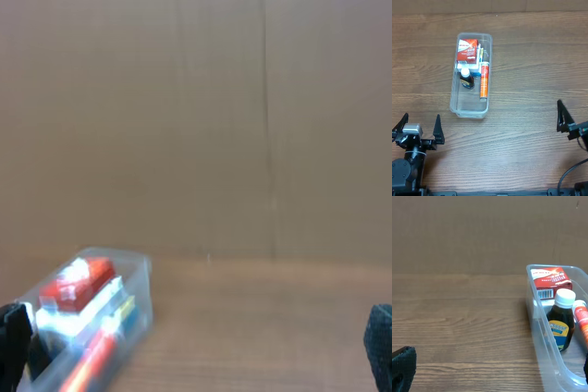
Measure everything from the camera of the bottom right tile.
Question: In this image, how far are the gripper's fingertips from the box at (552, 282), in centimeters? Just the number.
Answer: 27.7

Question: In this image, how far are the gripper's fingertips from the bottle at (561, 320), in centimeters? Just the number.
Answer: 21.6

